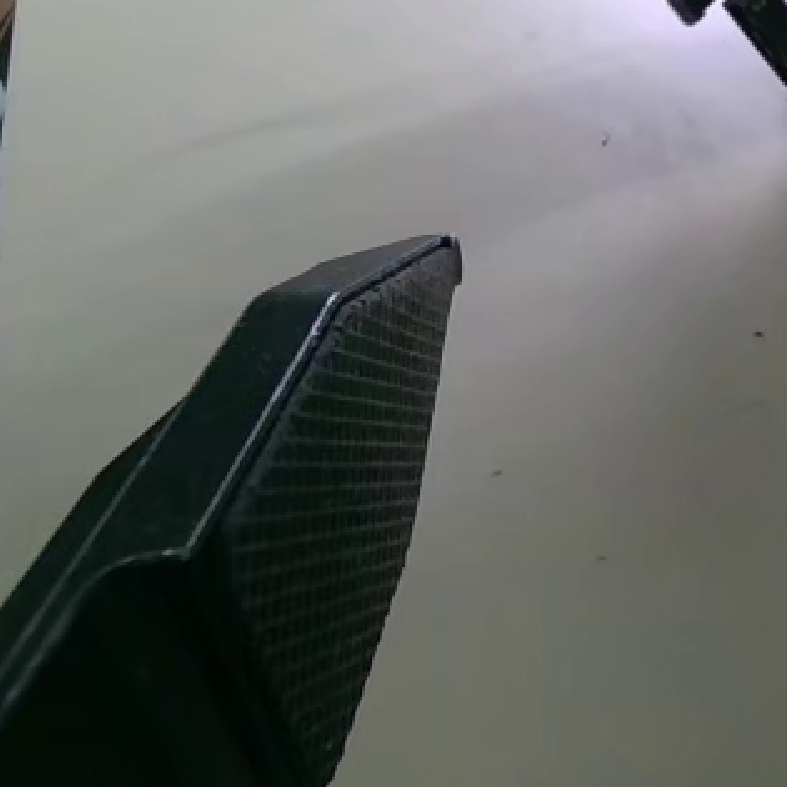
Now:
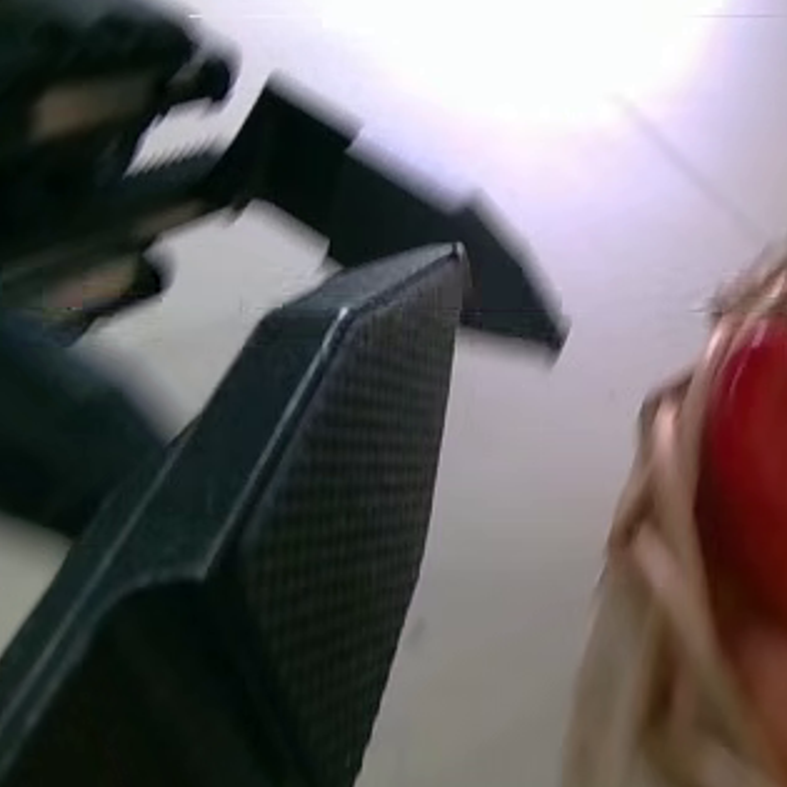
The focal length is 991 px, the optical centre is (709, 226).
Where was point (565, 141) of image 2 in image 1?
out of view
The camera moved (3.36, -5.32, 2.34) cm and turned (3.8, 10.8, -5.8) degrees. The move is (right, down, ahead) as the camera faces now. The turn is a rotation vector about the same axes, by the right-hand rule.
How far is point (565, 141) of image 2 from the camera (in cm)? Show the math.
In image 1: out of view, so can't triangulate
Depth by eye ≈ 46.0 cm
